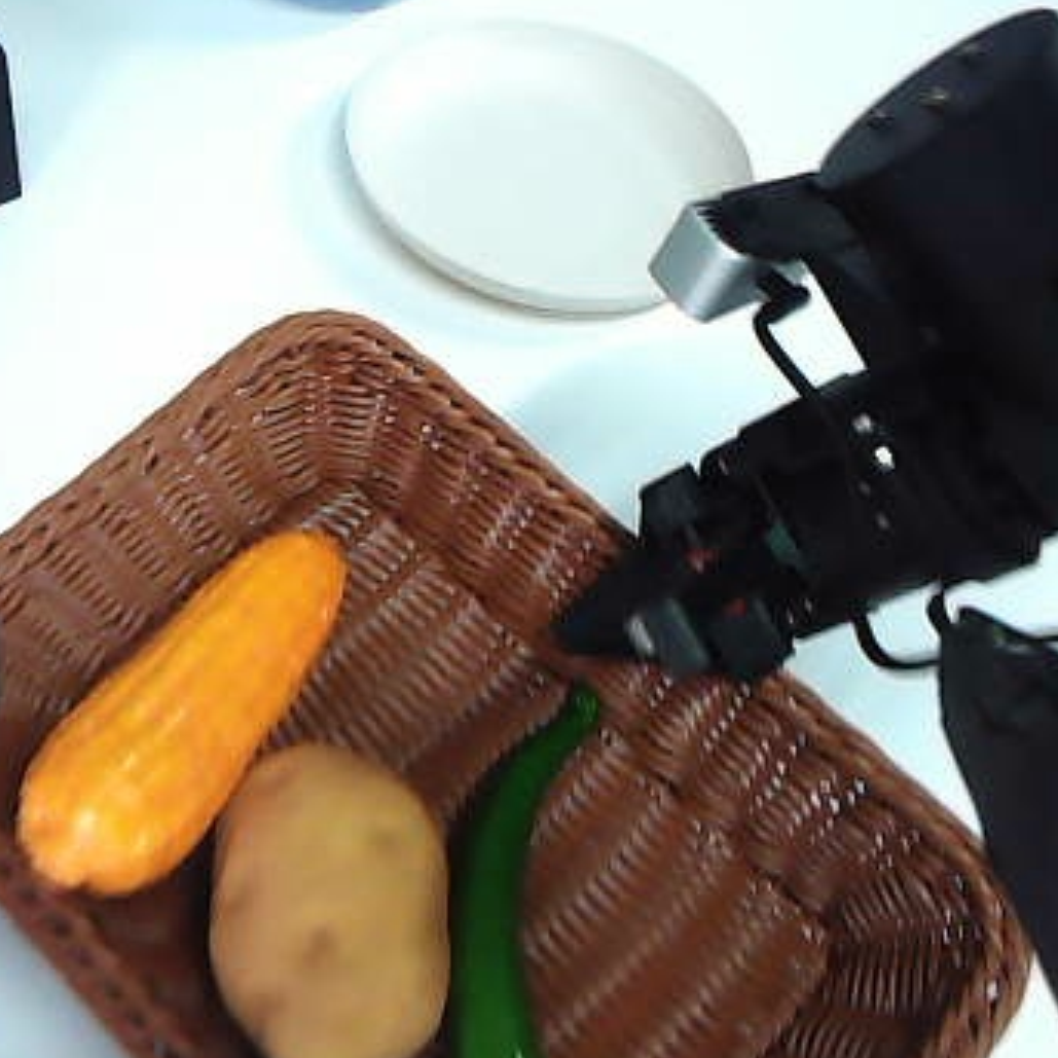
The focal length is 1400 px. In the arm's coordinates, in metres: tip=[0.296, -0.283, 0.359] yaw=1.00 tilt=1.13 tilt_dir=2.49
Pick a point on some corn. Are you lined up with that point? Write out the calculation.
Corn: pixel (180, 701)
Spot straight below the gripper: below the picture
Offset right in the picture ≈ -0.044 m
Offset up in the picture ≈ 0.144 m
Picture right, in the arm's axes = (cos(yaw), sin(yaw)) = (cos(1.00), sin(1.00)) = (0.540, 0.841)
Picture up, in the arm's axes = (-sin(yaw), cos(yaw)) = (-0.841, 0.540)
Move = offset right · picture right + offset up · picture up = -0.044 · (0.540, 0.841) + 0.144 · (-0.841, 0.540) = (-0.145, 0.041) m
New position = tip + move = (0.296, -0.283) + (-0.145, 0.041) = (0.151, -0.242) m
Length of the move = √((-0.145)² + 0.041²) = 0.151 m
Lined up (within 0.02 m)? 0.151 ≥ 0.02, so no
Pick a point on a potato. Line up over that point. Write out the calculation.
Potato: pixel (328, 917)
Spot straight below the gripper: below the picture
Offset right in the picture ≈ 0.004 m
Offset up in the picture ≈ 0.083 m
Picture right, in the arm's axes = (cos(yaw), sin(yaw)) = (cos(1.00), sin(1.00)) = (0.540, 0.841)
Picture up, in the arm's axes = (-sin(yaw), cos(yaw)) = (-0.841, 0.540)
Move = offset right · picture right + offset up · picture up = 0.004 · (0.540, 0.841) + 0.083 · (-0.841, 0.540) = (-0.068, 0.048) m
New position = tip + move = (0.296, -0.283) + (-0.068, 0.048) = (0.228, -0.235) m
Length of the move = √((-0.068)² + 0.048²) = 0.083 m
Lined up already (within 0.02 m)? 0.083 ≥ 0.02, so no
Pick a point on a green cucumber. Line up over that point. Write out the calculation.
Green cucumber: pixel (498, 905)
Spot straight below the gripper: below the picture
Offset right in the picture ≈ 0.055 m
Offset up in the picture ≈ 0.103 m
Picture right, in the arm's axes = (cos(yaw), sin(yaw)) = (cos(1.00), sin(1.00)) = (0.540, 0.841)
Picture up, in the arm's axes = (-sin(yaw), cos(yaw)) = (-0.841, 0.540)
Move = offset right · picture right + offset up · picture up = 0.055 · (0.540, 0.841) + 0.103 · (-0.841, 0.540) = (-0.057, 0.102) m
New position = tip + move = (0.296, -0.283) + (-0.057, 0.102) = (0.239, -0.181) m
Length of the move = √((-0.057)² + 0.102²) = 0.117 m
Lined up already (within 0.02 m)? 0.117 ≥ 0.02, so no
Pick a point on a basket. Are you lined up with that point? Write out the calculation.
Basket: pixel (239, 411)
Spot straight below the gripper: below the picture
Offset right in the picture ≈ -0.039 m
Offset up in the picture ≈ 0.249 m
Picture right, in the arm's axes = (cos(yaw), sin(yaw)) = (cos(1.00), sin(1.00)) = (0.540, 0.841)
Picture up, in the arm's axes = (-sin(yaw), cos(yaw)) = (-0.841, 0.540)
Move = offset right · picture right + offset up · picture up = -0.039 · (0.540, 0.841) + 0.249 · (-0.841, 0.540) = (-0.230, 0.102) m
New position = tip + move = (0.296, -0.283) + (-0.230, 0.102) = (0.066, -0.181) m
Length of the move = √((-0.230)² + 0.102²) = 0.252 m
Lined up (within 0.02 m)? 0.252 ≥ 0.02, so no
